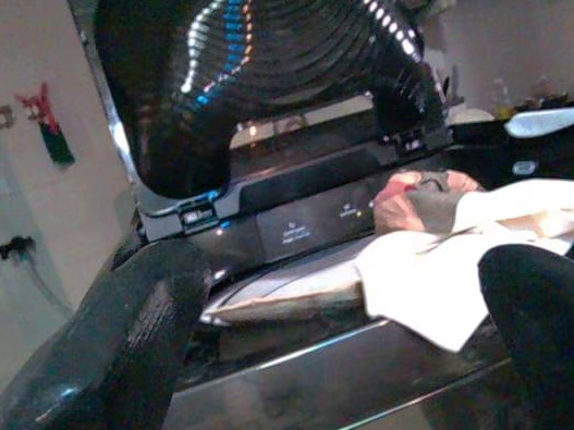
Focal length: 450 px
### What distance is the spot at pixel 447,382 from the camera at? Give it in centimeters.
I'd estimate 26.0 centimeters.

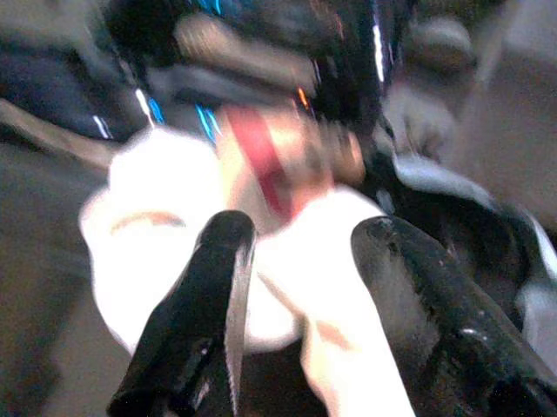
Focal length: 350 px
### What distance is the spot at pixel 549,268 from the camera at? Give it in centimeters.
I'd estimate 26.9 centimeters.

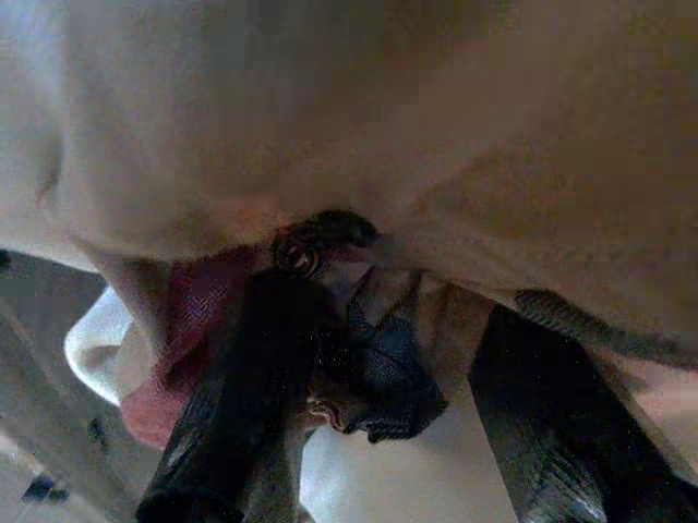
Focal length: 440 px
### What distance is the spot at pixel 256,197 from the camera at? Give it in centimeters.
I'd estimate 6.3 centimeters.

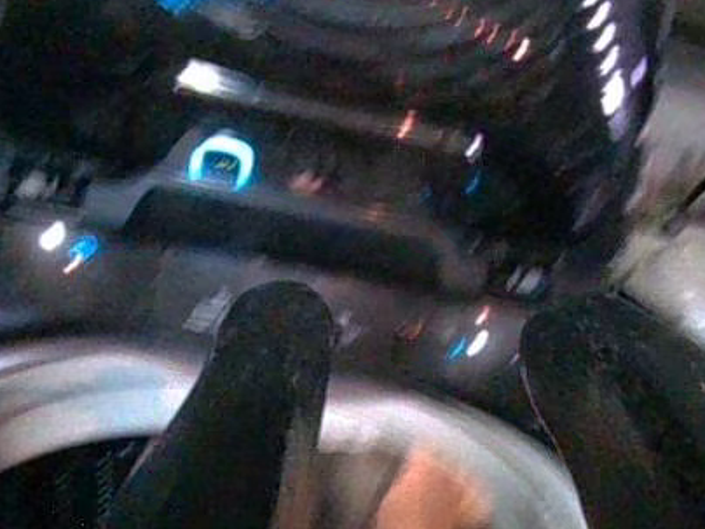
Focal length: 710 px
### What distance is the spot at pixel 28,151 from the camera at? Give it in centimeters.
I'd estimate 49.4 centimeters.

